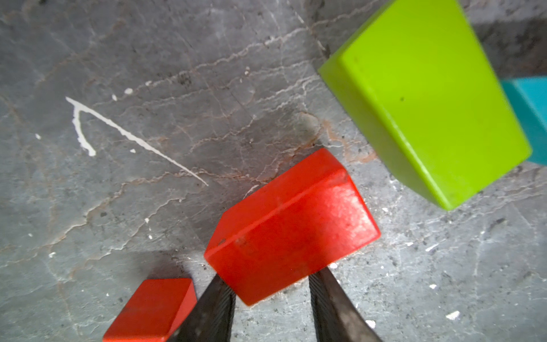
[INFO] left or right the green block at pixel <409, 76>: right
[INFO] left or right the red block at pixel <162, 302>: left
